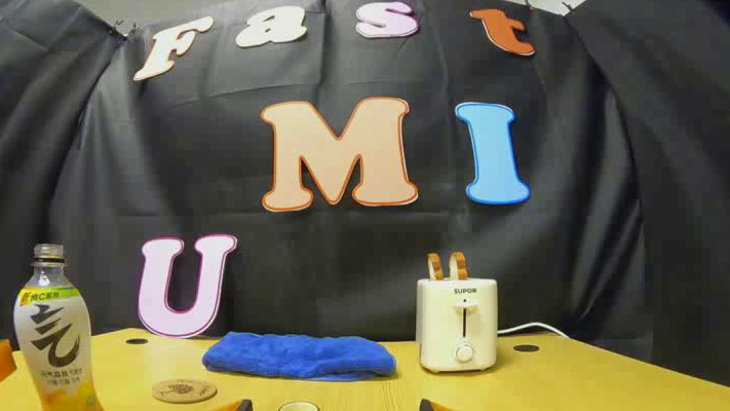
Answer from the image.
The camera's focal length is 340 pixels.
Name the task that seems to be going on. Possibly toasting bread
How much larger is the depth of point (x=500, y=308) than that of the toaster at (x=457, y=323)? About 23.8 centimeters.
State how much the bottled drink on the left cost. Can't tell from the photo
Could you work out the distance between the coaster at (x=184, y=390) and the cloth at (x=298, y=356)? About 21.6 centimeters.
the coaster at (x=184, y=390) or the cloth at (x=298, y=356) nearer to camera The coaster.
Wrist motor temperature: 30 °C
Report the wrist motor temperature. 30 °C
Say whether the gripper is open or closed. The gripper is open.
